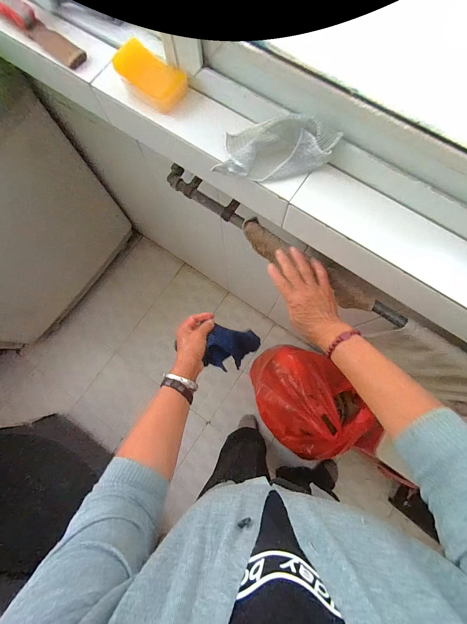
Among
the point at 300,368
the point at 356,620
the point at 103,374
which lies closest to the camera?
the point at 356,620

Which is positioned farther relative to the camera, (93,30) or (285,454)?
(285,454)

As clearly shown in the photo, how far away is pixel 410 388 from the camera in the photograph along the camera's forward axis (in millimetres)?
321

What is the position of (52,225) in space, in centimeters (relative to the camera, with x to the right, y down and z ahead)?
(-73.6, -35.1, 105.4)

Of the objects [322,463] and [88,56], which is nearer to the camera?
[88,56]

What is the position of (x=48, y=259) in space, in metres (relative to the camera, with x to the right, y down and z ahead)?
(-0.779, -0.221, 1.092)

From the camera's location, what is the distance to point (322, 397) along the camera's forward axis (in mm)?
841

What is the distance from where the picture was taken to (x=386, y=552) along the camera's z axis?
0.217m

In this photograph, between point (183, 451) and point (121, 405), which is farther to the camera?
point (121, 405)

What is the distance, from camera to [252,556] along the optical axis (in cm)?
19.9

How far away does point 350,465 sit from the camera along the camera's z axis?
1.063m

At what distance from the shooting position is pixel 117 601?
0.561 ft

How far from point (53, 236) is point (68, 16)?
32.29 inches

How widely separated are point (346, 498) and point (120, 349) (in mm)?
1154

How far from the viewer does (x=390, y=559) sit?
0.211 m

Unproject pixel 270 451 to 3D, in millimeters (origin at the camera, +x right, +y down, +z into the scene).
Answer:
(159, 595, 1107)

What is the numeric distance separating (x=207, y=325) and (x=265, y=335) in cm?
73.0

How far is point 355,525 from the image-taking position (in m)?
0.244

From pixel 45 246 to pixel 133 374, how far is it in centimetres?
66.5

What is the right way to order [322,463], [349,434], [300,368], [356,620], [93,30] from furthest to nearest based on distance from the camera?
[322,463] > [300,368] > [349,434] > [93,30] > [356,620]

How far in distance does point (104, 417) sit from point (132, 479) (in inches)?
39.89

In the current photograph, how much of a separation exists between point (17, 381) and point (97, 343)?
375mm

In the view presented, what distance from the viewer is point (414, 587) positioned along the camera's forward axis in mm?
188
